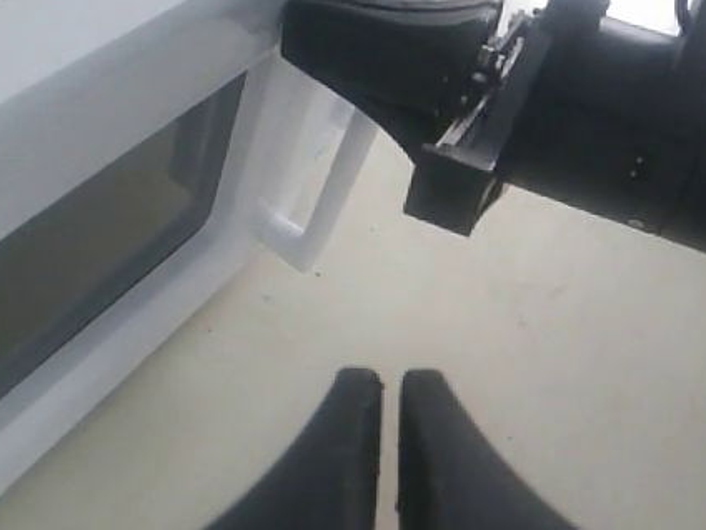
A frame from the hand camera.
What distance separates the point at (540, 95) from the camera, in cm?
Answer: The camera is 27.4 cm from the point at (540, 95).
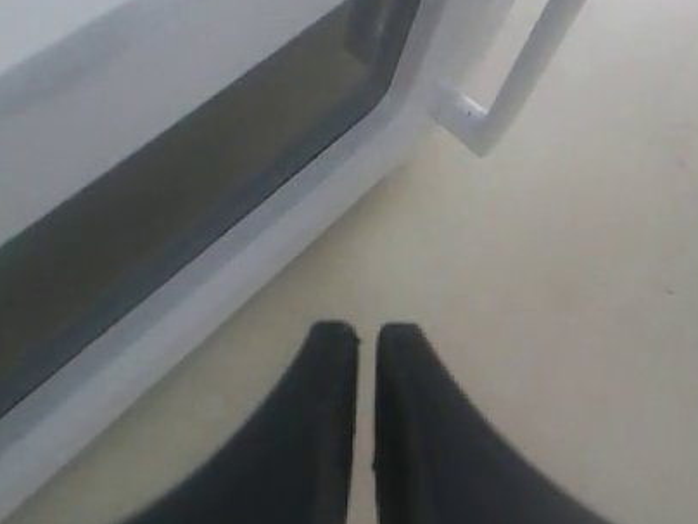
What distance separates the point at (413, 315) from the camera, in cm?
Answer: The camera is 40.8 cm from the point at (413, 315).
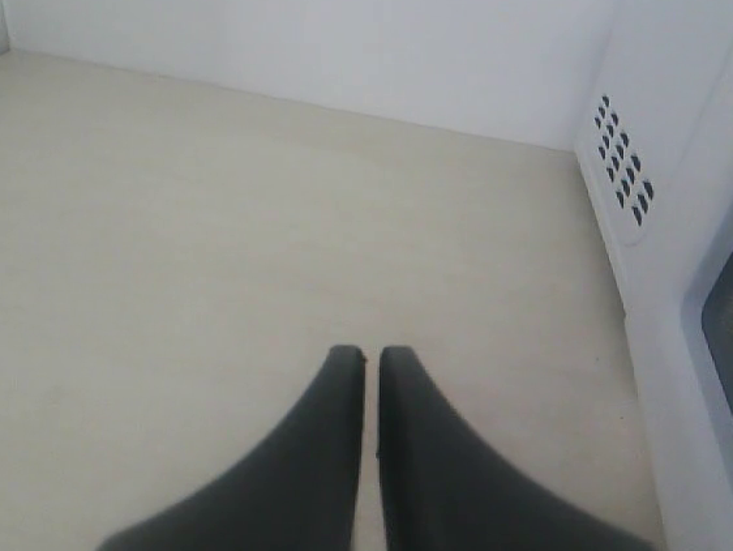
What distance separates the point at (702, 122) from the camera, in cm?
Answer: The camera is 35.4 cm from the point at (702, 122).
